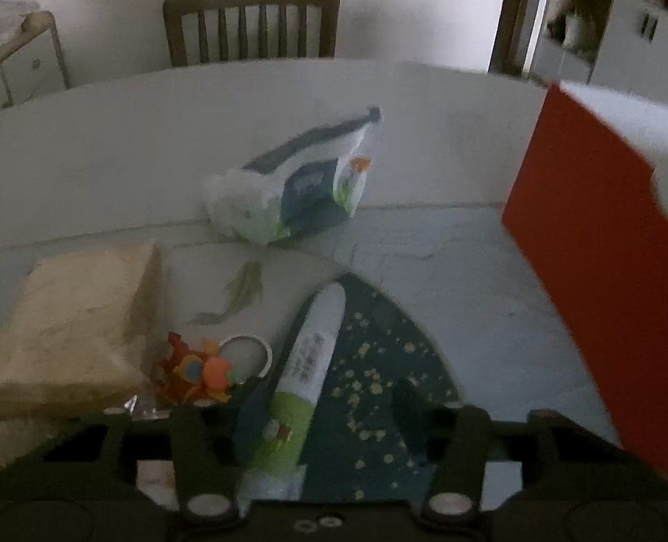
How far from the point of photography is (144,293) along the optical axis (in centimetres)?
17.6

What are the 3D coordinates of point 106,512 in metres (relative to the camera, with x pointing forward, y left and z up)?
(0.047, 0.035, -0.036)

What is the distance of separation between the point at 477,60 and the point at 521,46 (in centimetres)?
185.1

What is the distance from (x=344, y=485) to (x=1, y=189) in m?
0.376

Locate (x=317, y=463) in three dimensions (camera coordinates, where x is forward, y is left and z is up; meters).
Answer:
(0.157, 0.007, -0.080)

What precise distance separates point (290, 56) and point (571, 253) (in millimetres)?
1005

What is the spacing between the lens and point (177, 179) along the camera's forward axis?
0.284 metres

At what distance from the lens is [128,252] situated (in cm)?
19.5

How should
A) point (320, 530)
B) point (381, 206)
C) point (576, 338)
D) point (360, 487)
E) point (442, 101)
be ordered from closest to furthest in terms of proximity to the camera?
point (320, 530), point (360, 487), point (576, 338), point (381, 206), point (442, 101)

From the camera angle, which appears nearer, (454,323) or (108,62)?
(454,323)

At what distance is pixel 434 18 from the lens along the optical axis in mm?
1005

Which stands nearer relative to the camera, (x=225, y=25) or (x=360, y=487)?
(x=360, y=487)

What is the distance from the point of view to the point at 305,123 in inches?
13.51

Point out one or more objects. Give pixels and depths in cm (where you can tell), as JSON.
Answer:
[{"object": "tape ring", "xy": [247, 351]}, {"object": "orange toy", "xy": [198, 373], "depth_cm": 16.6}, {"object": "tissue pack", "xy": [71, 329], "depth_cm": 14.5}, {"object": "open red box", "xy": [643, 268], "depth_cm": 15.2}]

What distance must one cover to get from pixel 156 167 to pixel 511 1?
3083 mm

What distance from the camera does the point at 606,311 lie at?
0.588 ft

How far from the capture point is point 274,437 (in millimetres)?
146

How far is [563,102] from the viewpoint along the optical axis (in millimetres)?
187
